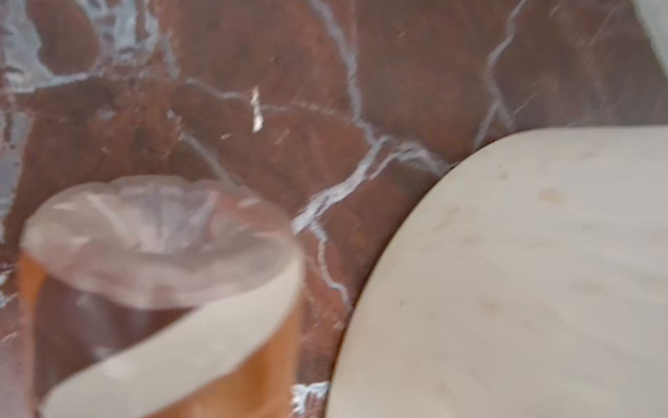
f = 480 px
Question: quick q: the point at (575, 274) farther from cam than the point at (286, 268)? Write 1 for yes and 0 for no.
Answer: 1

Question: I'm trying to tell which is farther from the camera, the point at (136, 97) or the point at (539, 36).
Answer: the point at (539, 36)

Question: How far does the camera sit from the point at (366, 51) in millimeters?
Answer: Estimated at 170 mm.

